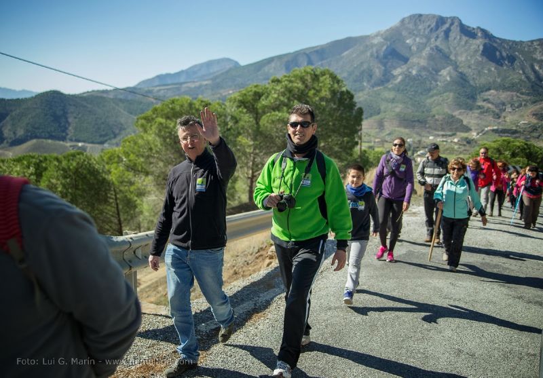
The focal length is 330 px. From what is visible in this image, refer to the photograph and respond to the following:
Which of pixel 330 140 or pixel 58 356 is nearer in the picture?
pixel 58 356

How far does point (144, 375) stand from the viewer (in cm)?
278

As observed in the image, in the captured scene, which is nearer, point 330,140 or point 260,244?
point 260,244

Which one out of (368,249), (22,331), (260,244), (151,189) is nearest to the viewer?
(22,331)

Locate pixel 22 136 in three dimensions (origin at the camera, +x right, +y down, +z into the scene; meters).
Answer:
(-41.12, -8.61, 54.88)

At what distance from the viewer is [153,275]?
41.2 ft

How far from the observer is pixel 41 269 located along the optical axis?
93 centimetres

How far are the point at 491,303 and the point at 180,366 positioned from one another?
3962 mm

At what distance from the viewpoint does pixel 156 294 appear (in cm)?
894

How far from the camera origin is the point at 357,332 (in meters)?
3.56

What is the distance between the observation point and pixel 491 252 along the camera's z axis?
6629 mm

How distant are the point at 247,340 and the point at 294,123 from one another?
220 centimetres

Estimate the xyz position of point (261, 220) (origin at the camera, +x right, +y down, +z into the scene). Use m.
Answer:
(-0.20, 0.65, 6.93)

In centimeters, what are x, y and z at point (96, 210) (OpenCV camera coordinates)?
(-898, 108, 1711)

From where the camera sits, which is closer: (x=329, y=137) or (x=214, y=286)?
(x=214, y=286)

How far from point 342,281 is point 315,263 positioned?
2223 mm

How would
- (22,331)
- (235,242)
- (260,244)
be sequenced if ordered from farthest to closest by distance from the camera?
(235,242)
(260,244)
(22,331)

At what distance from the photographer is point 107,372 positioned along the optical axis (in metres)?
1.23

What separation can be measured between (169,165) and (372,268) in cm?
1592

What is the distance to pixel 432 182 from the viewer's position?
6.93 m

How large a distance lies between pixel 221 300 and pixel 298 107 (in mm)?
1949

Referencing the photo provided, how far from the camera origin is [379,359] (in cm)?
311

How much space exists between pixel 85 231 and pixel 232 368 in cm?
241
